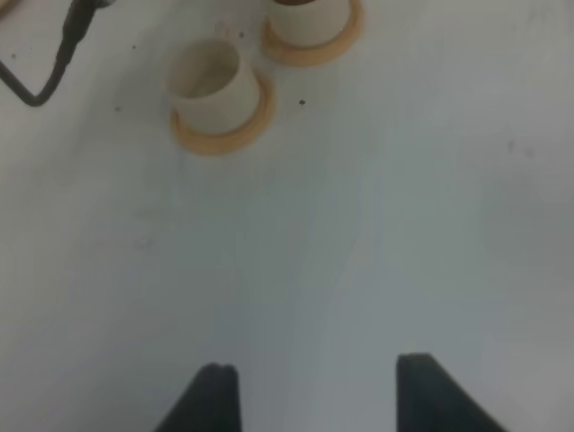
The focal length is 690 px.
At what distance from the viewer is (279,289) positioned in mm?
394

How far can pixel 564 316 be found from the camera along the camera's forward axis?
1.124ft

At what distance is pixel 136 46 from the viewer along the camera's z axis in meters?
0.541

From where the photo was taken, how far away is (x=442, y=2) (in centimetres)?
47.5

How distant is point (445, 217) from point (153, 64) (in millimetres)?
261

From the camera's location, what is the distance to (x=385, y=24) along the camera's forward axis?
480 mm

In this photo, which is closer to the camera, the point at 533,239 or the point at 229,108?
the point at 533,239

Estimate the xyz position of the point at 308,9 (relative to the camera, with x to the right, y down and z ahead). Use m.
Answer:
(0.014, -0.134, 0.448)

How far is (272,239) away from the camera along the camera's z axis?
0.413 m

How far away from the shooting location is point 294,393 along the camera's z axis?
0.359m

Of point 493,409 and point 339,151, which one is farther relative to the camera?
point 339,151

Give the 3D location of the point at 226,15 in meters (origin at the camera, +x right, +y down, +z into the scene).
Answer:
(-0.046, -0.154, 0.530)

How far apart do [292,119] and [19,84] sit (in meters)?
0.238

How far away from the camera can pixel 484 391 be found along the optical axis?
1.097ft

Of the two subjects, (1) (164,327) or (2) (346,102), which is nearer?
(1) (164,327)

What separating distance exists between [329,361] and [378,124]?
0.158 metres

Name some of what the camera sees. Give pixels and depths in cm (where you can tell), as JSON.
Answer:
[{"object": "cups", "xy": [216, 80], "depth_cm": 46.0}, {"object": "dangling cable", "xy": [77, 9]}]

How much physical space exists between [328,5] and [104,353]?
261 millimetres
